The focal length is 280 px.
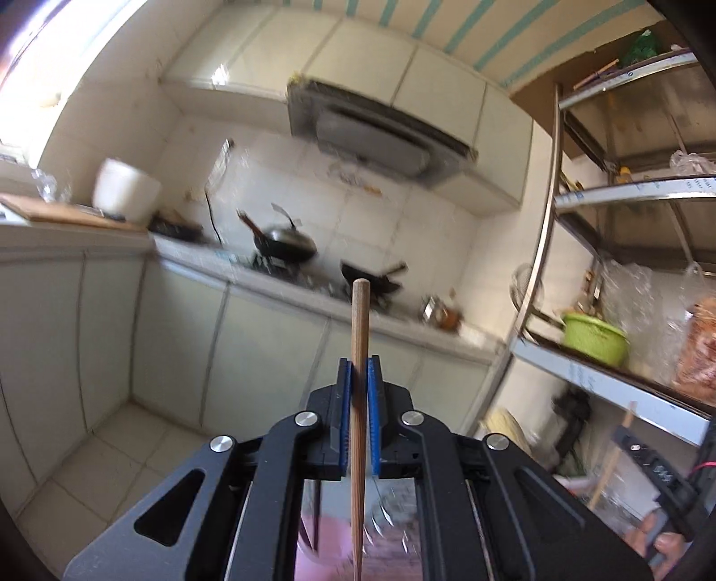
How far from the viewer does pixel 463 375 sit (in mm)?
1111

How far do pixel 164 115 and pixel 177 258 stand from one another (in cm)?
107.0

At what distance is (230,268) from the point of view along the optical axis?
889mm

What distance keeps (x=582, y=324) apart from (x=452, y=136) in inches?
37.31

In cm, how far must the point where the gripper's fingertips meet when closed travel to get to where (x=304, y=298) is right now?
83.9

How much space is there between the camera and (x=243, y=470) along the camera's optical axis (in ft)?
0.206

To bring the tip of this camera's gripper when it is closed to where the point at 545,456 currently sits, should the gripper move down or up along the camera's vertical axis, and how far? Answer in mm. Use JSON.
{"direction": "down", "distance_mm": 377}

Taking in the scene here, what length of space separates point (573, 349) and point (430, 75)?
1.419 metres

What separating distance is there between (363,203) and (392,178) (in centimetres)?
24.2

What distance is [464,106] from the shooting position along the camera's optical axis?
111.9cm

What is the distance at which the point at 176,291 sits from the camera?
33.89 inches

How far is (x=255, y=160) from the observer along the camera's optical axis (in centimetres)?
135.6

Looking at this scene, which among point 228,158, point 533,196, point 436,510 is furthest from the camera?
point 228,158

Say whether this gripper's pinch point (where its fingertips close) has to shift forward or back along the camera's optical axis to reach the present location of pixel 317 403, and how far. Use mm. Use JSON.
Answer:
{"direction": "back", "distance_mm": 39}

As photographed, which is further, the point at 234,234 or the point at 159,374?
the point at 234,234

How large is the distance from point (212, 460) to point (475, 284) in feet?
5.221

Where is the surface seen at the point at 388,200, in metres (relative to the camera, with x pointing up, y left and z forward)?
(0.548, -0.170, 1.525)

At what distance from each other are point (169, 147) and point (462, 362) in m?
2.021

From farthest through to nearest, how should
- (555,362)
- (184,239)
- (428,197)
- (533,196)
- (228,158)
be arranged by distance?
(428,197), (228,158), (533,196), (184,239), (555,362)

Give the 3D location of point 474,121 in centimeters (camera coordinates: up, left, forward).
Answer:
(90.8, -60.4, 113.9)

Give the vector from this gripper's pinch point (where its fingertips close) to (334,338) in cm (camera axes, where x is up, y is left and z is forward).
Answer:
(-12.3, 8.7, 86.3)

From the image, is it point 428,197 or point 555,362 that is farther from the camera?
point 428,197

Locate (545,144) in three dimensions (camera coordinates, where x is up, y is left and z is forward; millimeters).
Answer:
(842, -1038, 1101)

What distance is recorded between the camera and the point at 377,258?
1.552 meters

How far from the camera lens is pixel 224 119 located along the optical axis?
1266mm

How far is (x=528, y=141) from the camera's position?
3.978ft

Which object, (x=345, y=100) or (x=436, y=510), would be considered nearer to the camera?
(x=436, y=510)
